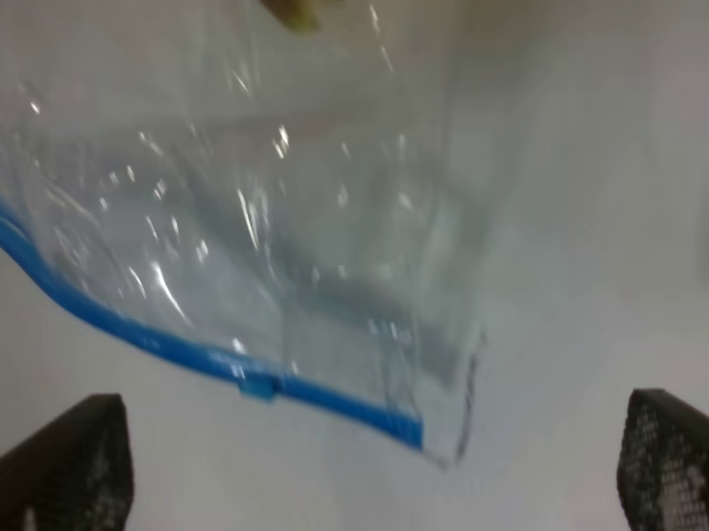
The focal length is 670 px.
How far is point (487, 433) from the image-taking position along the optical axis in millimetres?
188

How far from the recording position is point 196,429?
251 mm

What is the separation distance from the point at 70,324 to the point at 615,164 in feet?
0.752

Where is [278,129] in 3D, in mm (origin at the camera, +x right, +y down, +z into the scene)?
(-26, -45, 221)

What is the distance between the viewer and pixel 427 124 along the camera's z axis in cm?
19.2

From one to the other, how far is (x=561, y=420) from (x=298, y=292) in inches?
3.60

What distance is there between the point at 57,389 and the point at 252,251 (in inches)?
5.19

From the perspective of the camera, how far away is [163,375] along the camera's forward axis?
26.1cm

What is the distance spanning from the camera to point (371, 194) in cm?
20.4

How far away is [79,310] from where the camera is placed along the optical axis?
11.21 inches

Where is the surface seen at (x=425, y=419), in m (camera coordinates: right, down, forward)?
(0.020, 0.045, 0.200)

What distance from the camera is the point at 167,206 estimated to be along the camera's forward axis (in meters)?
0.252

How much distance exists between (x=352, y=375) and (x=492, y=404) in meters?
0.047

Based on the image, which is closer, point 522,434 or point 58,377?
point 522,434

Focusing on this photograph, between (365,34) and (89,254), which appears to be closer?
(365,34)

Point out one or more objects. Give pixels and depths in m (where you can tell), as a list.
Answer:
- bag (278, 222)
- table (586, 222): 0.169 m

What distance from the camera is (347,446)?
0.215m

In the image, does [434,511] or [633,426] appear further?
[434,511]
